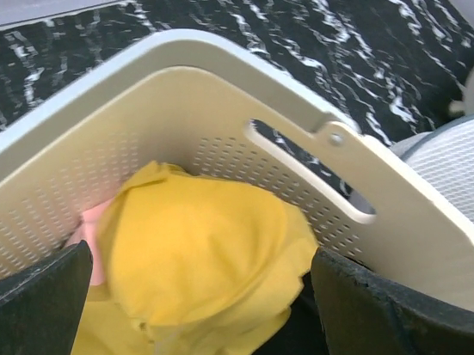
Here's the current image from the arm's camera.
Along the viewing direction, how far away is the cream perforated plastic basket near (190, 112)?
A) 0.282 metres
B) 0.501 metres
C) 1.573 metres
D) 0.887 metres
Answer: A
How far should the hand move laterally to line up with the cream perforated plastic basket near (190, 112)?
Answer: 0.009 metres left
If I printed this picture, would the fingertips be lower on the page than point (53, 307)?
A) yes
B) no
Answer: B
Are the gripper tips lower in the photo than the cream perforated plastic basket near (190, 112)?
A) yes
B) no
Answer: A
